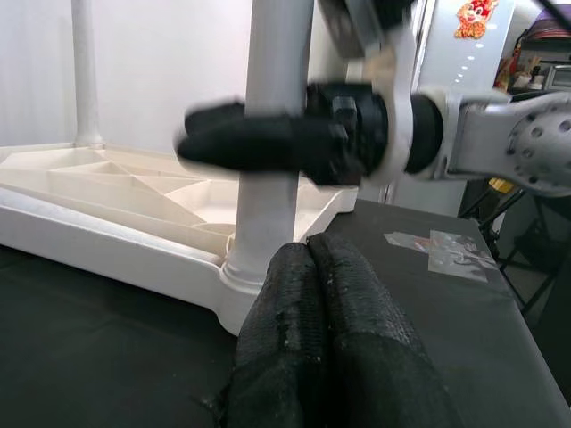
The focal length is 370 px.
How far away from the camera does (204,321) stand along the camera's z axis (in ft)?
0.848

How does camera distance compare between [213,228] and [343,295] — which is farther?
[213,228]

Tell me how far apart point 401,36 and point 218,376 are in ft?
0.699

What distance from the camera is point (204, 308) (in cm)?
27.4

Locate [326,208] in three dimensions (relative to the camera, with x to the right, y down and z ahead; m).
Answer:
(0.047, -0.006, 0.451)

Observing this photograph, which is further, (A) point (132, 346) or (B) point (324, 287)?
(A) point (132, 346)

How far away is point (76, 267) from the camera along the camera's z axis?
0.311 m

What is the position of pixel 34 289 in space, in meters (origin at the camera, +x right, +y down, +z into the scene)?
(-0.193, 0.058, 0.274)

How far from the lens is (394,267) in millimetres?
404

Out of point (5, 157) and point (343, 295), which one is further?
point (5, 157)

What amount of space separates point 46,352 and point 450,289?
1.121 ft

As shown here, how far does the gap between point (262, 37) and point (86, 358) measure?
0.208m

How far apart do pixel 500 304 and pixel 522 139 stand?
0.649 ft

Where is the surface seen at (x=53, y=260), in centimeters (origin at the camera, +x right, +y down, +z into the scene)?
(-20.5, 4.2, 31.5)

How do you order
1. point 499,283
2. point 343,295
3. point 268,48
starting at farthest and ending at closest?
point 499,283 > point 268,48 > point 343,295

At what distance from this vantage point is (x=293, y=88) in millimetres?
196

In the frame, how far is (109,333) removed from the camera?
23.6cm

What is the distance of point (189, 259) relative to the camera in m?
0.255

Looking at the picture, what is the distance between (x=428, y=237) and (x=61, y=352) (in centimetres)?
45.9

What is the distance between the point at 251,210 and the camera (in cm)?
22.1

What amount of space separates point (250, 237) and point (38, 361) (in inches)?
5.50

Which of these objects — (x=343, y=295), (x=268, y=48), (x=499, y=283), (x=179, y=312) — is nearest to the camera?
(x=343, y=295)

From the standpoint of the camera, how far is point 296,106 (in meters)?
0.200
